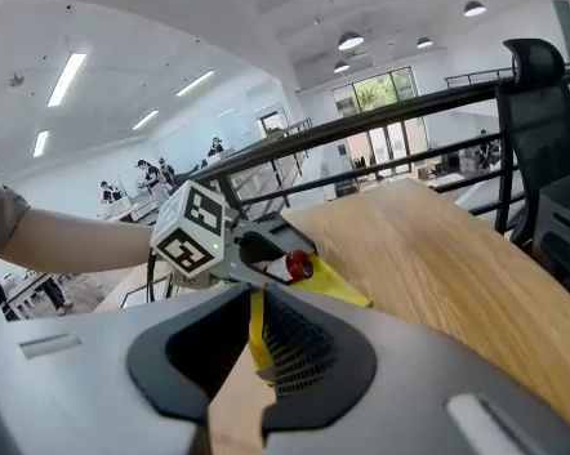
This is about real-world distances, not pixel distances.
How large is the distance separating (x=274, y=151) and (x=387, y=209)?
54.1 centimetres

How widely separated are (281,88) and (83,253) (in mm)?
5805

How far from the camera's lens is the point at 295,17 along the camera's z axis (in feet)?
9.918

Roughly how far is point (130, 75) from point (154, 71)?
63.8 cm

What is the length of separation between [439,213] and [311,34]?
6371 mm

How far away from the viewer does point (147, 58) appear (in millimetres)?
2673

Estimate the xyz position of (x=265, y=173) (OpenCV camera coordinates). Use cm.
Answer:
(-25.1, -69.3, 241.4)

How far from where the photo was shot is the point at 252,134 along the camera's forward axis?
5.398 meters

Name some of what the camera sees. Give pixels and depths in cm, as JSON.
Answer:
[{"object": "red cap", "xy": [297, 266], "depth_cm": 27.9}]

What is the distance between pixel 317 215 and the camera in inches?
27.24

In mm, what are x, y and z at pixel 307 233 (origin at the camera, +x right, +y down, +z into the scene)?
(71, 21, 620)

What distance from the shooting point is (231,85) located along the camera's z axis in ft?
15.242

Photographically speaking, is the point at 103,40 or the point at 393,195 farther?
the point at 103,40

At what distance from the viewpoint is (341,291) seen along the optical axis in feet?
1.168

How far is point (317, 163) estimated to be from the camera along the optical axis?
14.879 feet

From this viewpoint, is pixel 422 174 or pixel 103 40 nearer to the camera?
pixel 103 40

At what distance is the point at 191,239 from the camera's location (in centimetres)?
18.9

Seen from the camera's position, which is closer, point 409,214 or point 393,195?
point 409,214
